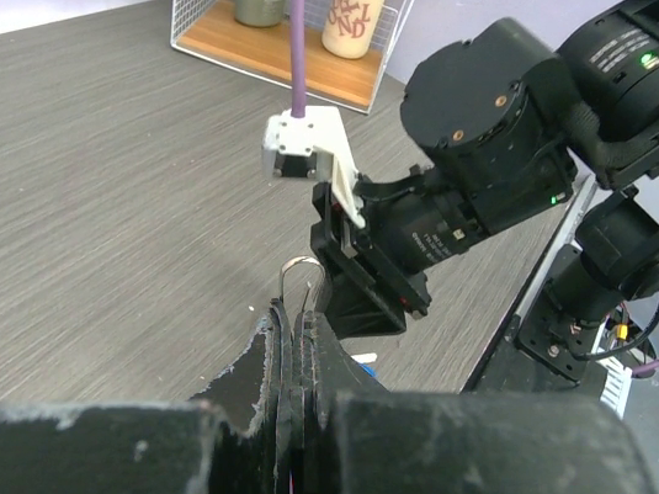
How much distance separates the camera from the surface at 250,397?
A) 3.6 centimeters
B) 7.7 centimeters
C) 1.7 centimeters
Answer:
B
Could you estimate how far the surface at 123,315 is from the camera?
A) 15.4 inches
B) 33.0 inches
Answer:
A
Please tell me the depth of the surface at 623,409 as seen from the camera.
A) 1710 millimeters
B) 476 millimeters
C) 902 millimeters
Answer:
B
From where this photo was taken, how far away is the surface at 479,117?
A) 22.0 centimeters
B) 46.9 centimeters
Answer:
A
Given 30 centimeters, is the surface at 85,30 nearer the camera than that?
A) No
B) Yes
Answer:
A
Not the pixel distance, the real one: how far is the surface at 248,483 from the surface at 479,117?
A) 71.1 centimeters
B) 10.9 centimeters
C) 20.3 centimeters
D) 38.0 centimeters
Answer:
C
